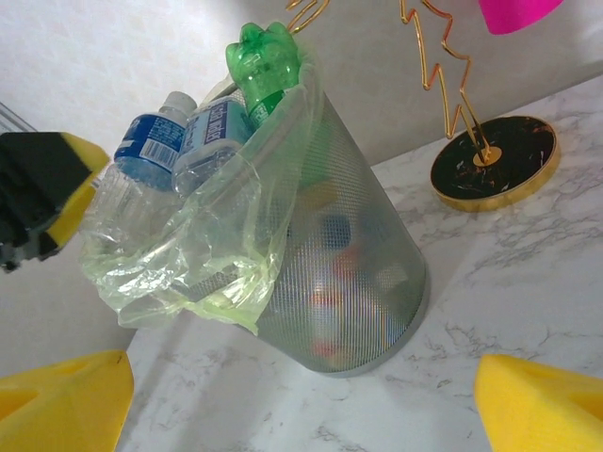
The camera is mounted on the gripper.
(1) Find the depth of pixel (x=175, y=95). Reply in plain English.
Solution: Pixel (x=175, y=95) is at a depth of 36.1 cm.
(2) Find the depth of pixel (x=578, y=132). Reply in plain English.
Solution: Pixel (x=578, y=132) is at a depth of 44.5 cm.
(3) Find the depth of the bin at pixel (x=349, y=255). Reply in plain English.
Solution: The bin at pixel (x=349, y=255) is at a depth of 31.5 cm.
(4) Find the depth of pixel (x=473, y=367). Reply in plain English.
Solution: Pixel (x=473, y=367) is at a depth of 35.1 cm.
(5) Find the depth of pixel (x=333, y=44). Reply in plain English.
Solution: Pixel (x=333, y=44) is at a depth of 54.4 cm.
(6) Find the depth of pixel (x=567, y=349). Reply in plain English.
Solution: Pixel (x=567, y=349) is at a depth of 31.4 cm.
